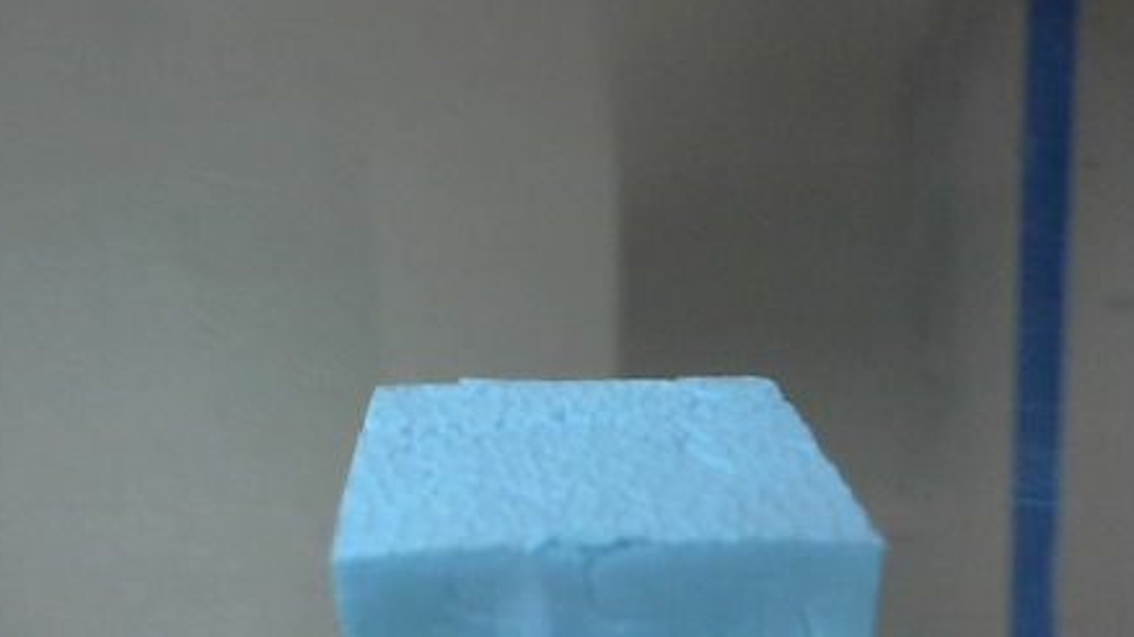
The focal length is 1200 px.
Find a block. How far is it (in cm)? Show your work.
Location: (607, 589)
Opposite edges: (343, 633), (871, 633)
Apparent span = 871 - 343 = 528 px
Physical span ~ 5.4 cm
Depth = focal length * physical span / apparent span = 1200 * 5.4 / 528 = 12.3 cm
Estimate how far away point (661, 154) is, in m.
0.245
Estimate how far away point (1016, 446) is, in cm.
24.8
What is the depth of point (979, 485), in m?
0.250
